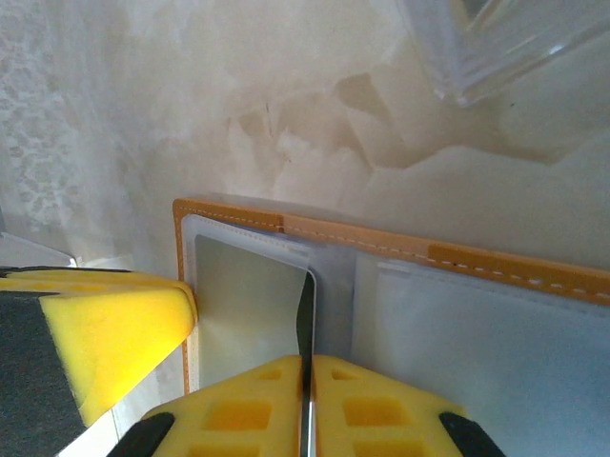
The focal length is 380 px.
Input: Need the closer of point (531, 150) and the credit card at (305, 314) to the camera.
Output: point (531, 150)
Input: Find the difference in distance from the camera, point (96, 17) versus point (585, 417). In centimetres, please.
Output: 9.7 centimetres
Input: Is the camera more than 4 centimetres away from point (275, 241)? Yes or no?
Output: yes
Input: Could you tell me how far apart point (157, 127) and the credit card at (305, 314) really are (centimetres)?
Output: 9.3 centimetres
Input: dist point (55, 149) to point (531, 150) (centimetres)?
Output: 26.8 centimetres
Input: What's the range from the camera to point (157, 127) (centimetres)?
Output: 14.3 centimetres
Input: distance camera point (171, 179)
In centimetres, please.
Output: 14.5 centimetres
